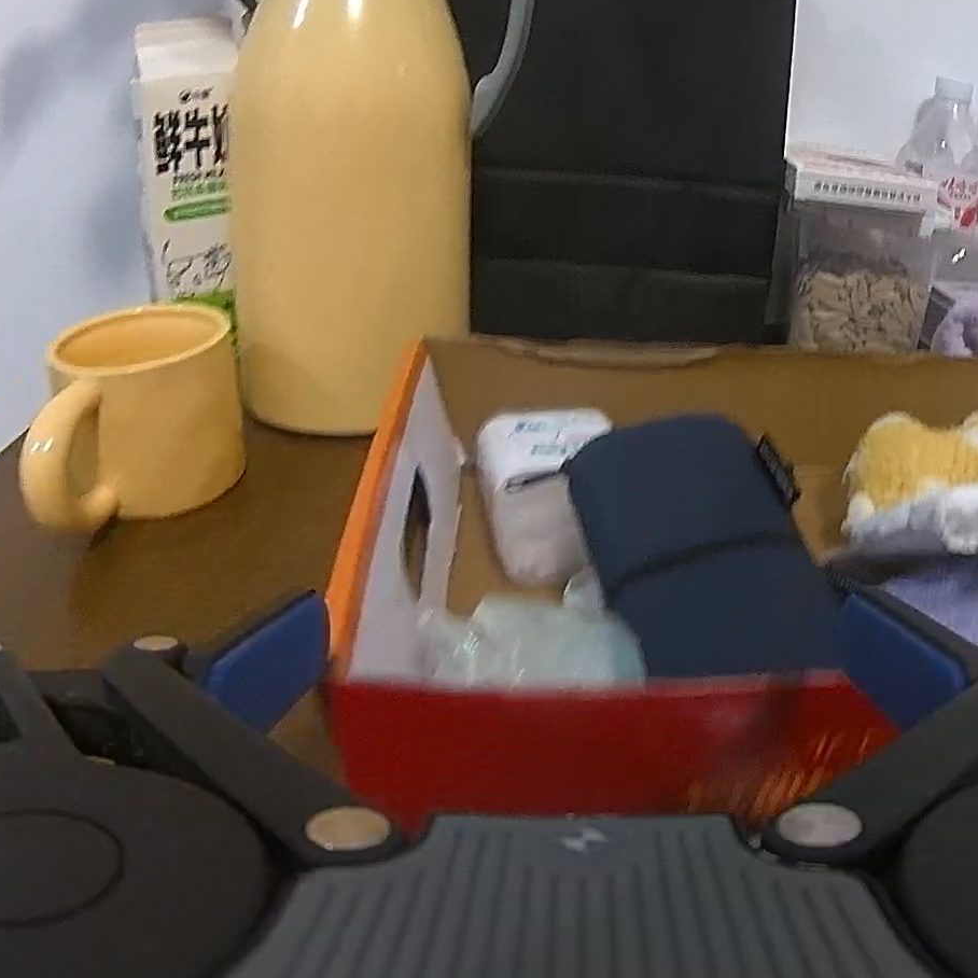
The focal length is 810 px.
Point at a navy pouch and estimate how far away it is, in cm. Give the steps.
Pixel: (700, 540)
Edges: (602, 592), (795, 524)
Size in pixels = √((795 − 602)² + (592 − 524)²) = 205 px
Actual size ≈ 6.5 cm
Distance from the camera = focal length × actual size / size in pixels = 810 × 6.5 / 205 = 25.7 cm
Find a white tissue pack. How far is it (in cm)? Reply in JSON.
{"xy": [533, 453], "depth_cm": 31.8}
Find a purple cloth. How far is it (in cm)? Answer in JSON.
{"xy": [947, 595], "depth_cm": 25.6}
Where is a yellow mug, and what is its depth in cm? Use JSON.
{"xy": [140, 421], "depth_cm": 31.5}
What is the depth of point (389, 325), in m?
0.413
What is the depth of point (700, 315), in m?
0.549
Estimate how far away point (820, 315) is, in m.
0.544
